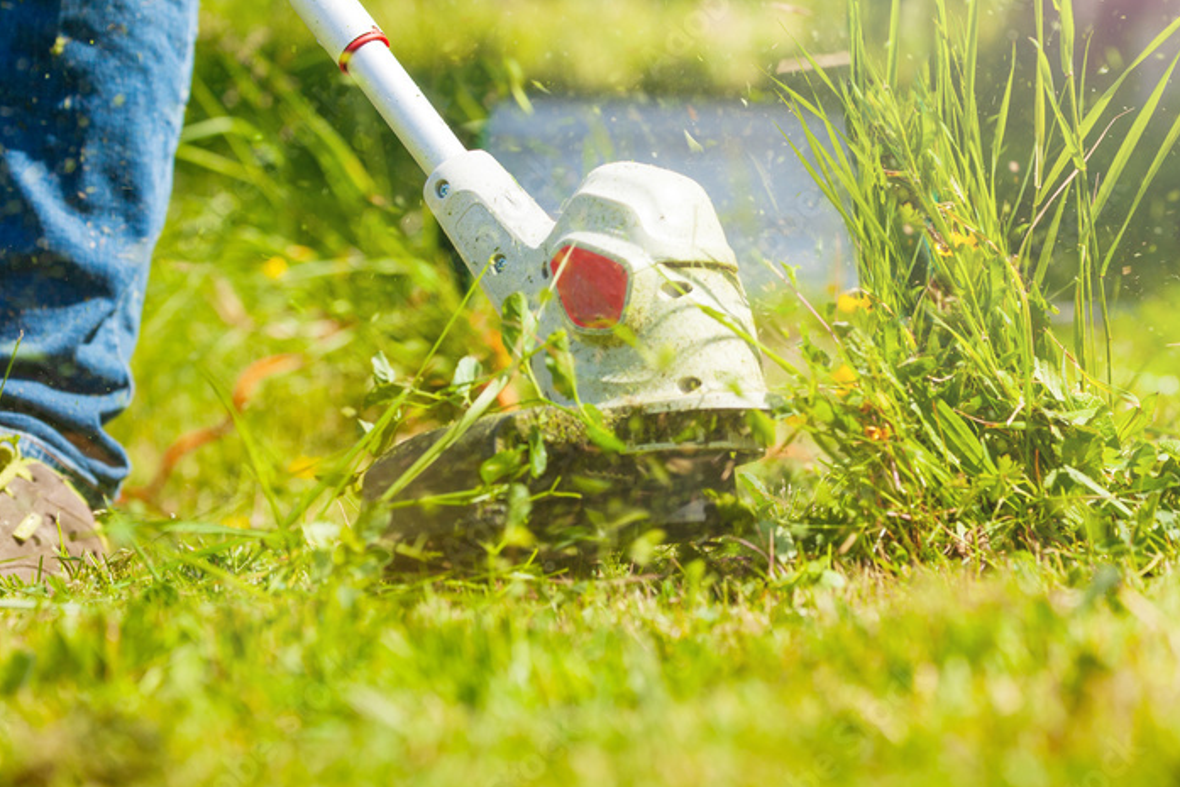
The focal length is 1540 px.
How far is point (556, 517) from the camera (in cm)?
87.1
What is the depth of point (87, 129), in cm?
111.0
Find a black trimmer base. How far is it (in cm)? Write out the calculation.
Position in the image: (564, 481)
Edges: (368, 501), (760, 454)
Size in pixels = √((760 - 368)² + (501 - 454)²) = 395 px
Actual size ≈ 22.2 cm
Depth = focal length · actual size / size in pixels = 1540 · 22.2 / 395 = 86.6 cm
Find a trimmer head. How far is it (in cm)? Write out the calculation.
Position in the image: (613, 281)
Edges: (437, 170), (762, 379)
Size in pixels = √((762 - 437)² + (379 - 170)²) = 386 px
Actual size ≈ 22.2 cm
Depth = focal length · actual size / size in pixels = 1540 · 22.2 / 386 = 88.6 cm
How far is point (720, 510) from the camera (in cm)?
88.4
